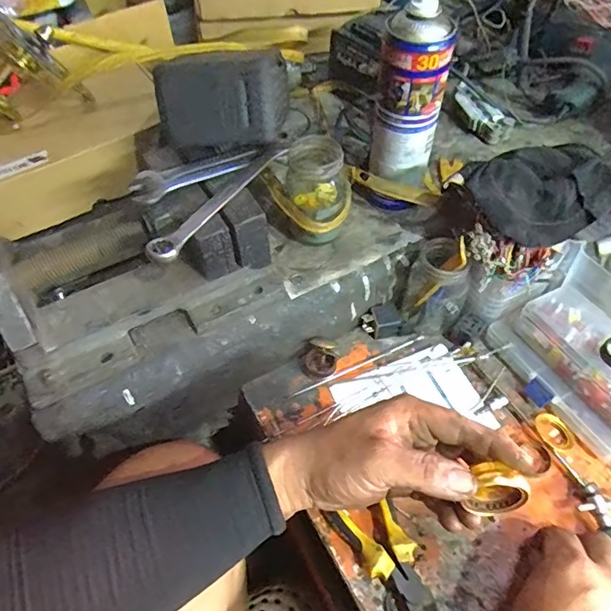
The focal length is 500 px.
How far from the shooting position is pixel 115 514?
0.337 m

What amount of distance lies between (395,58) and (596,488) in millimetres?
433

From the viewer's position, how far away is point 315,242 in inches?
21.85

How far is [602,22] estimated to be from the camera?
69.7cm

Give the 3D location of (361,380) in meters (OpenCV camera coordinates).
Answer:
(0.061, 0.081, 0.531)

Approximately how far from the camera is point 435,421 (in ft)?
1.151

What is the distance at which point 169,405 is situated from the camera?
0.497 metres

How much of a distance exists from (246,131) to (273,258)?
13.8 centimetres

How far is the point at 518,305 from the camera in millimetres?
547

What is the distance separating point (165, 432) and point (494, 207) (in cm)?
39.6

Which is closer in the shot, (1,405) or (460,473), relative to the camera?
(460,473)

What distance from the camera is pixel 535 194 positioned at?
480mm

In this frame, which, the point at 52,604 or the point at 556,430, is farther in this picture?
the point at 556,430

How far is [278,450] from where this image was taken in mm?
360

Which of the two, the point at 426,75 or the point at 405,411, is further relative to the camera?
the point at 426,75

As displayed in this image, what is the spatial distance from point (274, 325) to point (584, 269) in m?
0.340

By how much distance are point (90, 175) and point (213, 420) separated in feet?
1.012

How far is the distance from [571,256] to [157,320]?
44.0 cm

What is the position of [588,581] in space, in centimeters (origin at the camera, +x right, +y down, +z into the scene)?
(19.4, 18.9, 33.9)

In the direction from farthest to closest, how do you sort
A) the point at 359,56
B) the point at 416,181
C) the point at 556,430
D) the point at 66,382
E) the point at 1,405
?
the point at 1,405
the point at 359,56
the point at 416,181
the point at 556,430
the point at 66,382

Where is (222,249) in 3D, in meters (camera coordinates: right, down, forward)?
(-0.077, -0.052, 0.461)

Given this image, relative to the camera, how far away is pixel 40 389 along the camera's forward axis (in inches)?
17.15

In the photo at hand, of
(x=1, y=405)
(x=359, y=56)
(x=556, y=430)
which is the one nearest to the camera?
(x=556, y=430)
